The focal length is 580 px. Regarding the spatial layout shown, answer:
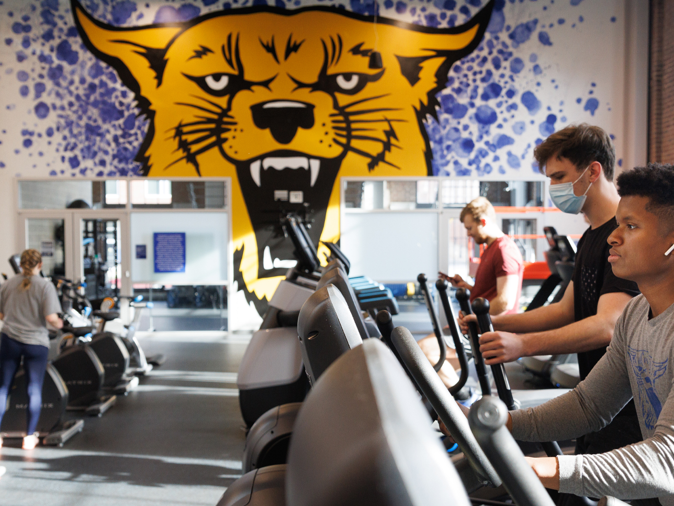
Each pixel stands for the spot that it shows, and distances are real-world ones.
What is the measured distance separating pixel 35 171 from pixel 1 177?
50 centimetres

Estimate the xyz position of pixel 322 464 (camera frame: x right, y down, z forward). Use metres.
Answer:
(-0.01, 0.19, 0.52)

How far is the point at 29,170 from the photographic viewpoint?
26.7 ft

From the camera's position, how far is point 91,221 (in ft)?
27.1

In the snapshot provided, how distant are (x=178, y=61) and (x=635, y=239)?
7964 millimetres

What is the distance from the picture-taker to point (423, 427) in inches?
19.1

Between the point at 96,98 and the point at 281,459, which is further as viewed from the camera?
the point at 96,98

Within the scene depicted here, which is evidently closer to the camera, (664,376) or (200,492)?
(664,376)

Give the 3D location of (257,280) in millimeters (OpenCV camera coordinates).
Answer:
(-1134, 392, 8320)

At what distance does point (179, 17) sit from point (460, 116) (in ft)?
13.9

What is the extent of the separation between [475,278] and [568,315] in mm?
1687

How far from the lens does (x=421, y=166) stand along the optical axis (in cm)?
826

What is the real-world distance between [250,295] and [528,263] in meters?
3.85

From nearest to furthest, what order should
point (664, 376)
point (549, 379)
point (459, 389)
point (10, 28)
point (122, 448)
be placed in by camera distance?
1. point (664, 376)
2. point (459, 389)
3. point (122, 448)
4. point (549, 379)
5. point (10, 28)

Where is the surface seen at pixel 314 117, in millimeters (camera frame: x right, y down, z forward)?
(-316, -1930, 8236)

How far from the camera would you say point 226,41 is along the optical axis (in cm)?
821

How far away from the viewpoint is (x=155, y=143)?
8169 mm

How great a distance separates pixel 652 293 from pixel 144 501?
282 cm

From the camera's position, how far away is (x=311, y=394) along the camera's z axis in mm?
626

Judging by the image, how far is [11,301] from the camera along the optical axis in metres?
3.96

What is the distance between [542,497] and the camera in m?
0.68

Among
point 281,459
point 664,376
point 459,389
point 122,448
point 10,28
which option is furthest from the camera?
point 10,28
